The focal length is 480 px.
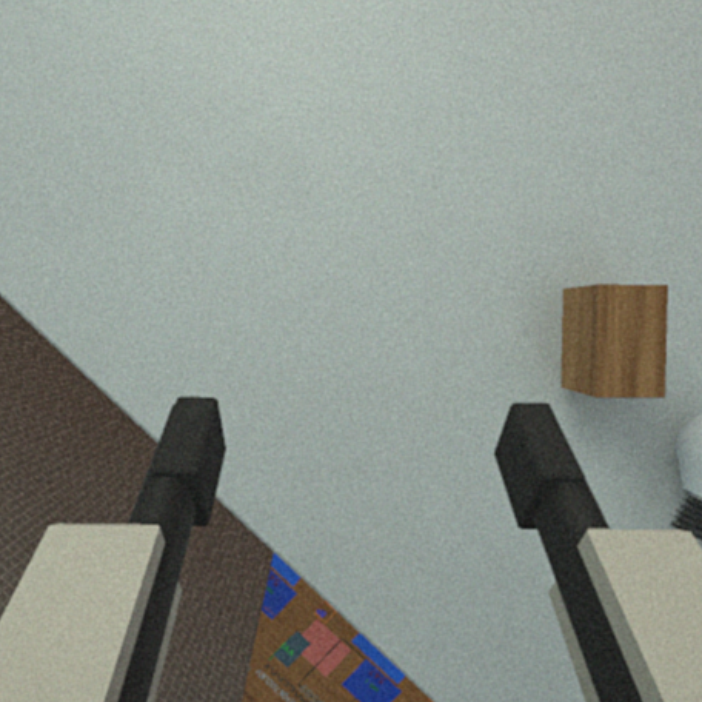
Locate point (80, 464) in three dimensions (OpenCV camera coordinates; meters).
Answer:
(-0.429, 0.179, 0.756)

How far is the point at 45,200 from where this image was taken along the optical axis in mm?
193

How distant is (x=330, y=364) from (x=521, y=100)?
0.458 ft

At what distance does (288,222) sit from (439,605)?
17.8 centimetres

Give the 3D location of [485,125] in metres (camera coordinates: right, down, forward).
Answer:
(0.058, -0.097, 0.201)

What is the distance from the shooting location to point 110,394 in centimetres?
20.0

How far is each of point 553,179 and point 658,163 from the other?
47 mm

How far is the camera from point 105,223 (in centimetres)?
19.5

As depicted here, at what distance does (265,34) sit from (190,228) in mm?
87

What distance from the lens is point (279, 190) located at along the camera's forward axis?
7.78 inches

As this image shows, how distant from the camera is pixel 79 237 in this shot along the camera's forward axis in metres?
0.194

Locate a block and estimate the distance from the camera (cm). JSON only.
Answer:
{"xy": [615, 340], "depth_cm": 18.2}

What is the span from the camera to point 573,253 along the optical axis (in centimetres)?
20.7

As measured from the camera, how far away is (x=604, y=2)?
200 millimetres

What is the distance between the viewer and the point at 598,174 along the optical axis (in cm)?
20.5
